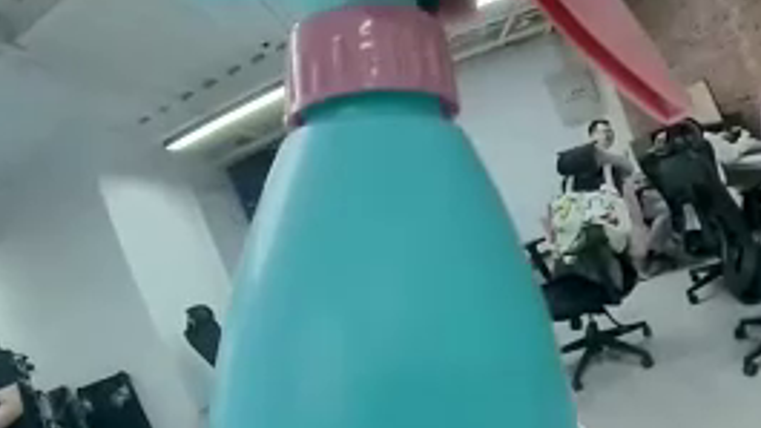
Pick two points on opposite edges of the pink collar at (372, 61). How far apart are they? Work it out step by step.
Actual size ≈ 2.8 cm
Opposite edges: (292, 68), (450, 56)
Apparent size = √((450 - 292)² + (68 - 56)²) = 158 px
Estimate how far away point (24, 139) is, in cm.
293.2
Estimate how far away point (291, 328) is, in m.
0.063
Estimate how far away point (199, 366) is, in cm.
361.7
